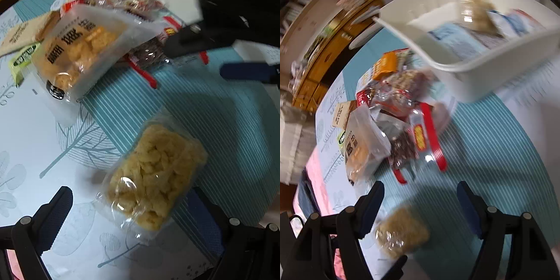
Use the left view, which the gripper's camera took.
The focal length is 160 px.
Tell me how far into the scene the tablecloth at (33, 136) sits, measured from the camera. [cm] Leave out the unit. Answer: 14.5
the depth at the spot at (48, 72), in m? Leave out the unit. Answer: 0.115
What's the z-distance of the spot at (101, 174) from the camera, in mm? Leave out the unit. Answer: 147
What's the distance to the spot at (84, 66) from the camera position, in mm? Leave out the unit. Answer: 114
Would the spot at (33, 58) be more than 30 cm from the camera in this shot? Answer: no
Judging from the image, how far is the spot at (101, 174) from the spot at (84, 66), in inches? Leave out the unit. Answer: 4.0
